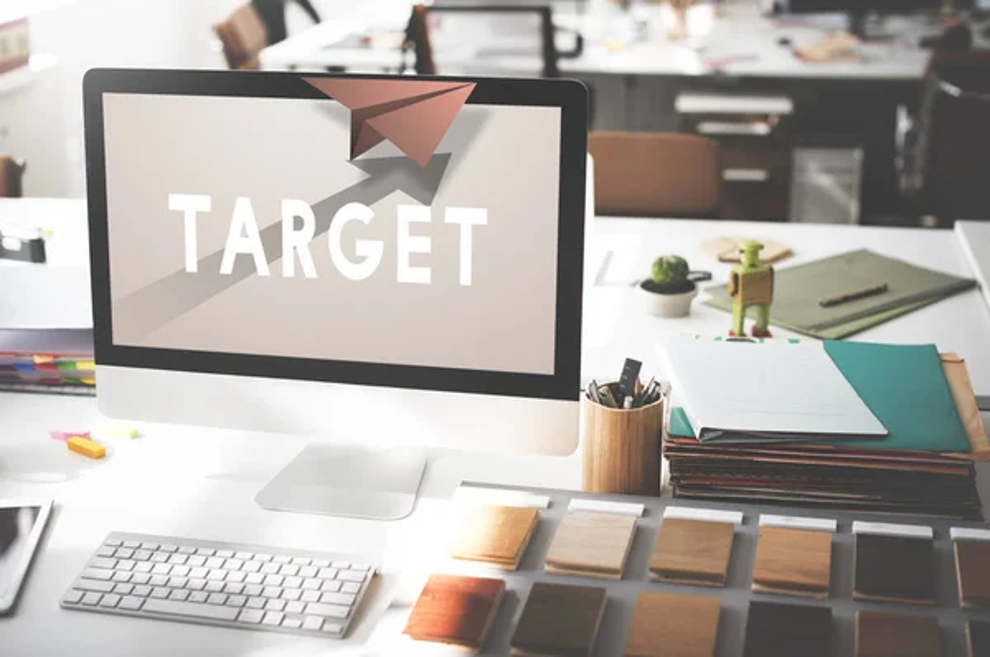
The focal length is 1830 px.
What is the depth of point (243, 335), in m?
1.89
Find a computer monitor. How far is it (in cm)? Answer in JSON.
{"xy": [342, 268], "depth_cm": 185.4}
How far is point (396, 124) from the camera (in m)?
1.82
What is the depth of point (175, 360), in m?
1.91
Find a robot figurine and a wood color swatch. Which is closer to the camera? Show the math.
Robot figurine: pixel (751, 291), depth ≈ 220.5 cm
Wood color swatch: pixel (456, 609), depth ≈ 166.1 cm
Compare the depths: 166.1 < 220.5
Answer: wood color swatch
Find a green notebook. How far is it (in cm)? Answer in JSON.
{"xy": [890, 397], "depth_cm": 193.4}
